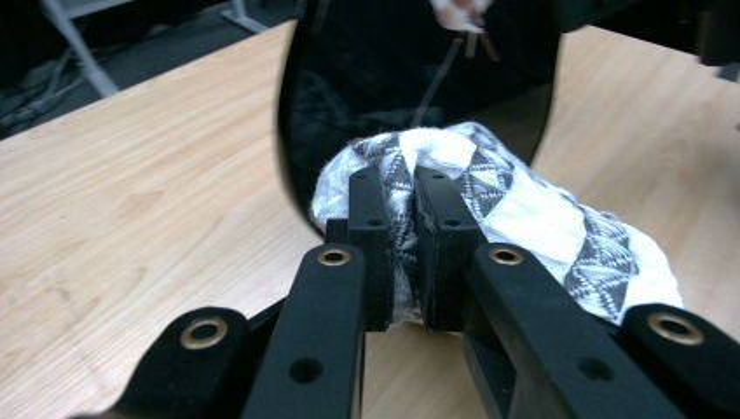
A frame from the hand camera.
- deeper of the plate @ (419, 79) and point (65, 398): point (65, 398)
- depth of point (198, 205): 30.8 centimeters
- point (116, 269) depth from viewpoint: 26.9 centimeters
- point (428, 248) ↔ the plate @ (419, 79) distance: 11.9 centimeters
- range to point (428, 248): 8.4 centimeters
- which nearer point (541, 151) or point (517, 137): point (517, 137)
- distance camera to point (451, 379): 21.7 centimeters
